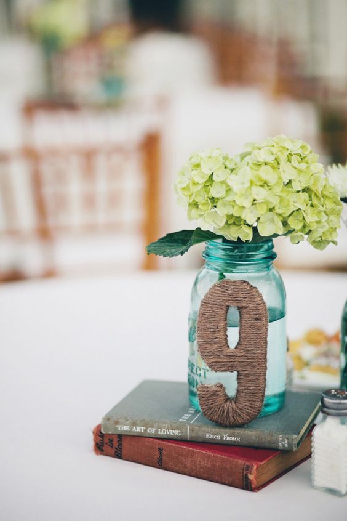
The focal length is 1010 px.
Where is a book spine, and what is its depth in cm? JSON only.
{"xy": [199, 432], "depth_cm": 96.5}
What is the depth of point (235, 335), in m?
0.991
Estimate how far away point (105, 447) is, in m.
1.006
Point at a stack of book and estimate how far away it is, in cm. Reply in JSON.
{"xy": [202, 439], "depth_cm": 96.4}
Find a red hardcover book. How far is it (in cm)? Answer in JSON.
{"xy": [203, 458], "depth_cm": 95.0}
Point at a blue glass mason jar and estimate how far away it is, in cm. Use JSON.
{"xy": [275, 304], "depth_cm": 101.8}
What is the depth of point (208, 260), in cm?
101.1
